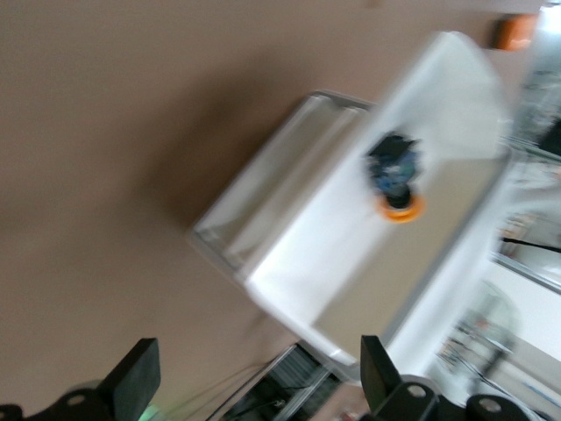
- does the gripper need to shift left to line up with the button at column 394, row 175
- no
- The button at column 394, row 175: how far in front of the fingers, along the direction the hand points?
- 21.1 cm
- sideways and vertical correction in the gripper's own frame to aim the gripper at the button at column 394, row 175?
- right: 13.1 cm / up: 8.6 cm
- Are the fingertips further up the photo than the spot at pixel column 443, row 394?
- yes
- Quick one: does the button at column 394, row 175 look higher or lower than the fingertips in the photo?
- higher
